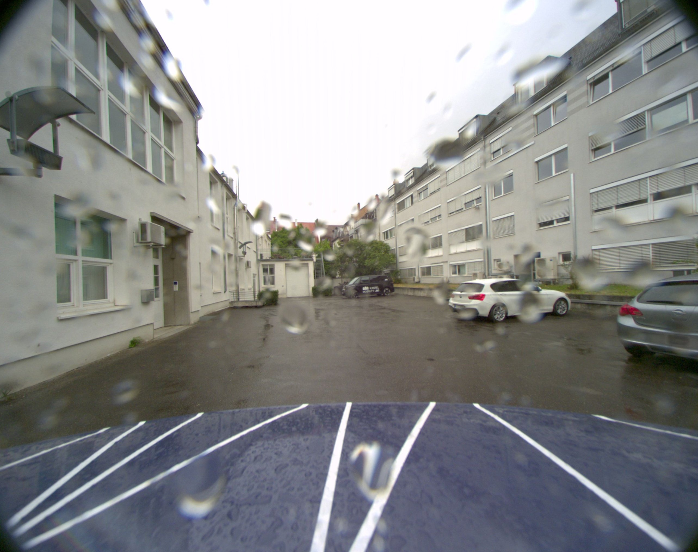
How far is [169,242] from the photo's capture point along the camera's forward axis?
346 inches

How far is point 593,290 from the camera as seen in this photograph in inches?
405

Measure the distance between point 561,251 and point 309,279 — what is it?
828 inches

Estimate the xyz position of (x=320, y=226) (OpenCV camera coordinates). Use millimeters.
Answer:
(-8371, -15038, 75390)

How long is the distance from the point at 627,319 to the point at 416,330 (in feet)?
15.1

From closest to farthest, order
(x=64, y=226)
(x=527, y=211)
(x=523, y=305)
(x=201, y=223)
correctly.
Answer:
(x=64, y=226) → (x=523, y=305) → (x=201, y=223) → (x=527, y=211)

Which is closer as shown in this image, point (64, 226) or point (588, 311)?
point (64, 226)

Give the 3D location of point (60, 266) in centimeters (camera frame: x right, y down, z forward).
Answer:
(-545, -18, 472)

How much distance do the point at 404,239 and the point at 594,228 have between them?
20.5 m

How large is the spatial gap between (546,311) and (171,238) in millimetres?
13219

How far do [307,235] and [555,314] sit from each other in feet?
174

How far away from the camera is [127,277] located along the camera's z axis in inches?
235

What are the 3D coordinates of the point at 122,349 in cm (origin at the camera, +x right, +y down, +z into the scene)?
(-528, 172, 580)

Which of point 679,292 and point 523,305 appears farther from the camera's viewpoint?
point 523,305

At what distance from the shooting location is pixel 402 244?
3343 centimetres

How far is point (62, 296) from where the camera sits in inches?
188

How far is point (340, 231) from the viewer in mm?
55733

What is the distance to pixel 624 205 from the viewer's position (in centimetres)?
1223

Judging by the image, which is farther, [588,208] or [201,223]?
[588,208]

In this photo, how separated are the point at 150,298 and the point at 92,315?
53.4 inches

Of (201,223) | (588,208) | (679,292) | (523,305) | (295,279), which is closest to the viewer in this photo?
(679,292)

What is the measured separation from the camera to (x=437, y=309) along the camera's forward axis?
12.5 meters

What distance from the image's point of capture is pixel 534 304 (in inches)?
326
